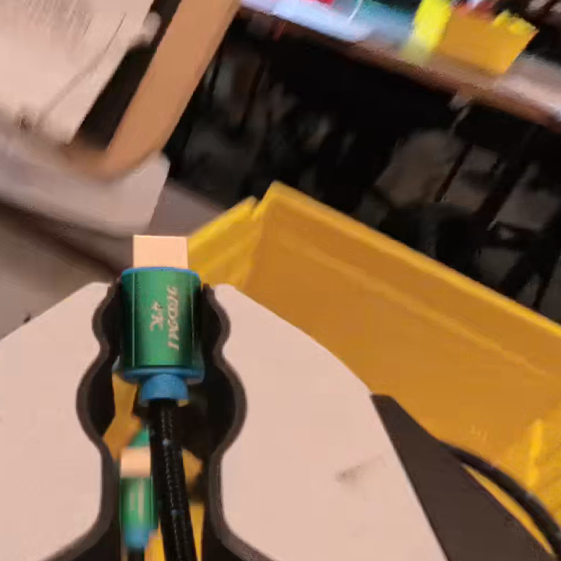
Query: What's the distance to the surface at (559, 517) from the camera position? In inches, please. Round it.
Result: 11 inches
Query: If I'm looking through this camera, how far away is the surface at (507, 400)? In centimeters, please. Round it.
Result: 37 centimeters
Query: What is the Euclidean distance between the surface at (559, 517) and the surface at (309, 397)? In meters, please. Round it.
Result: 0.22 meters
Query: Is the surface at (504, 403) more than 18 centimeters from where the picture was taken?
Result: yep
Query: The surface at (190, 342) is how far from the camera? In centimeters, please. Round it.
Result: 13 centimeters
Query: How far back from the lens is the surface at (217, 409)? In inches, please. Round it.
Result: 4 inches
